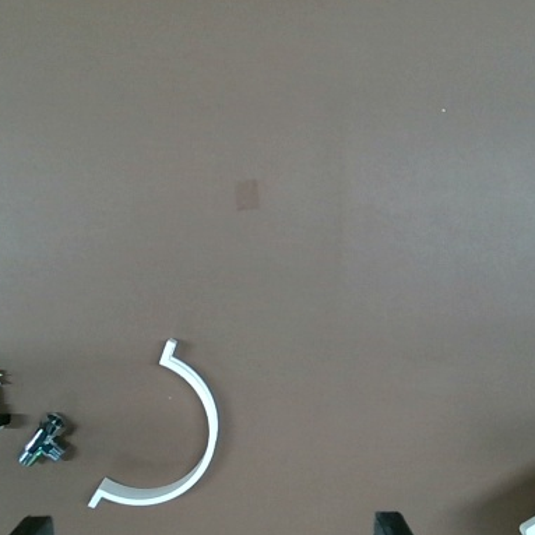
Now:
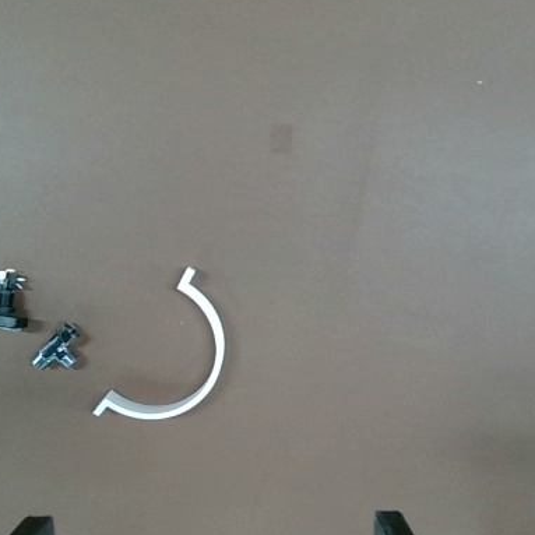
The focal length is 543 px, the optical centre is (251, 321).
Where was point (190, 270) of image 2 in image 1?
[171, 342]
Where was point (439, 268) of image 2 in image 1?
[431, 305]
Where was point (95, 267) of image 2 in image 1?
[73, 352]
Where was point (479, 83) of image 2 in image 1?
[443, 111]
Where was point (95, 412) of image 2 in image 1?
[90, 504]
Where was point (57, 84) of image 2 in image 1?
[13, 172]
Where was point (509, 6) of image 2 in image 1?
[460, 32]
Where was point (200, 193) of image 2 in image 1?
[171, 261]
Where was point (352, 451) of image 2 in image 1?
[369, 511]
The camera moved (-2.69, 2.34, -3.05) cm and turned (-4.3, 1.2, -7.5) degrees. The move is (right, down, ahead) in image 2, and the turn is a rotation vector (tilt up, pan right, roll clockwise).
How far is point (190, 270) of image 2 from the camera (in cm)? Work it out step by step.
Match in image 1: (171, 342)
Lens distortion: small
Corrected for the turn = (171, 342) rotated by (4.3, -1.2, 7.5) degrees = (160, 290)
Shift in x = 160 - 190 = -30 px
Pixels from centre = 160 - 251 = -91 px
Depth = (focal length * move right - pixels from centre * move ahead) / shift = (543 * (-2.69) - (-91) * (-3.05)) / (-30) = (-1460.67 - 277.55) / (-30) = -1738.22 / (-30) = 57.9 cm
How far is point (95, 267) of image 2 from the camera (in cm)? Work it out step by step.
Match in image 1: (73, 352)
Lens distortion: small
Corrected for the turn = (73, 352) rotated by (4.3, -1.2, 7.5) degrees = (60, 287)
Shift in x = 60 - 95 = -35 px
Pixels from centre = 60 - 251 = -191 px
Depth = (focal length * move right - pixels from centre * move ahead) / shift = (543 * (-2.69) - (-191) * (-3.05)) / (-35) = (-1460.67 - 582.55) / (-35) = -2043.22 / (-35) = 58.4 cm
